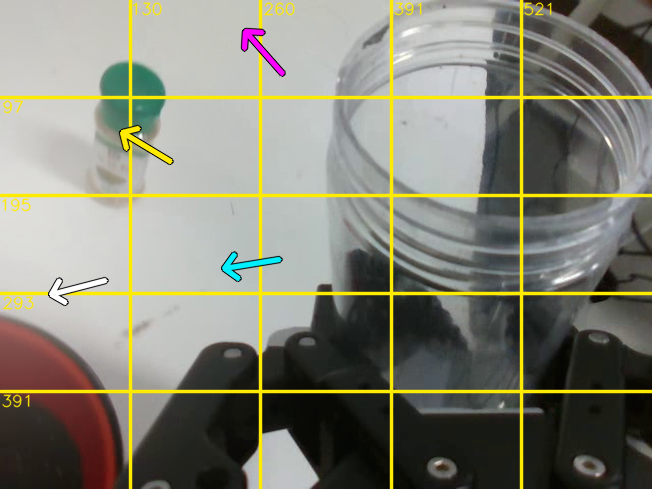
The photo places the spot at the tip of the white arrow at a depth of 38.5 cm.
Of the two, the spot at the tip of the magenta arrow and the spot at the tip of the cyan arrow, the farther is the spot at the tip of the magenta arrow.
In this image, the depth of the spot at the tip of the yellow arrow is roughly 36.6 cm.
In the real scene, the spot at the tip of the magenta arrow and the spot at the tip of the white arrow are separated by 30.1 cm, point to point.
